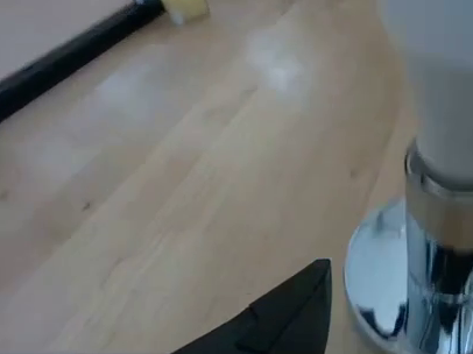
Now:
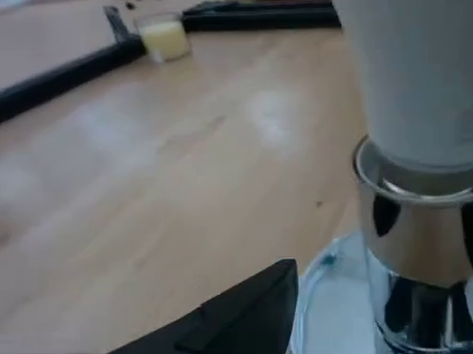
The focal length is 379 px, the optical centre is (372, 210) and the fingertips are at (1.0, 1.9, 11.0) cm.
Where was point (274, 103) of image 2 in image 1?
[300, 67]
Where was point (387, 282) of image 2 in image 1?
[424, 246]
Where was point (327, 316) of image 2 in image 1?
[371, 266]
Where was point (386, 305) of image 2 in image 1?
[420, 262]
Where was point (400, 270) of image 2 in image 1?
[434, 239]
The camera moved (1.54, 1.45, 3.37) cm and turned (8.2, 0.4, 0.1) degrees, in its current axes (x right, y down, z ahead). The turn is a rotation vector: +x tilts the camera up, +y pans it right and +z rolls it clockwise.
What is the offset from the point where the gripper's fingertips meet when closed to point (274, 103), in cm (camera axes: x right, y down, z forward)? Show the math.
Same point in image 1: (300, 67)
Lens distortion: small
Without the rotation = (300, 67) rotated by (-8.2, -0.4, -0.1) degrees = (300, 126)
Parallax in x = 300 − 274 = 26 px
Pixels from centre = 300 − 372 = -72 px
Depth = (focal length × move right − pixels from centre × move ahead) / parallax = (379 × 1.54 − (-72) × 3.37) / 26 = (583.66 − (-242.64)) / 26 = 826.3 / 26 = 31.8 cm
Right of the camera = (x − centre x) × depth / focal length = (274 − 372) × 31.8 / 379 = -8.2 cm
Down from the camera = (y − centre y) × depth / focal length = (103 − 210) × 31.8 / 379 = -9.0 cm
From the fingertips = (right, down, depth) − fingertips = (-8.2, -9.0, 31.8) − (1.0, 1.9, 11.0) = (-9.2, -10.9, 20.8) cm
Between the fingers? no
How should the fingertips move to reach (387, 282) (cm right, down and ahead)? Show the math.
Same point in image 1: (424, 246)
Lens distortion: small
Without the rotation = (424, 246) rotated by (-8.2, -0.4, -0.1) degrees = (423, 302)
Parallax in x = 423 − 387 = 36 px
Pixels from centre = 423 − 372 = 51 px
Depth = (focal length × move right − pixels from centre × move ahead) / parallax = (379 × 1.54 − 51 × 3.37) / 36 = (583.66 − 171.87) / 36 = 411.79 / 36 = 11.4 cm
Right of the camera = (x − centre x) × depth / focal length = (387 − 372) × 11.4 / 379 = 0.5 cm
Down from the camera = (y − centre y) × depth / focal length = (282 − 210) × 11.4 / 379 = 2.2 cm
From the fingertips = (right, down, depth) − fingertips = (0.5, 2.2, 11.4) − (1.0, 1.9, 11.0) = (-0.5, 0.3, 0.4) cm
Between the fingers? yes
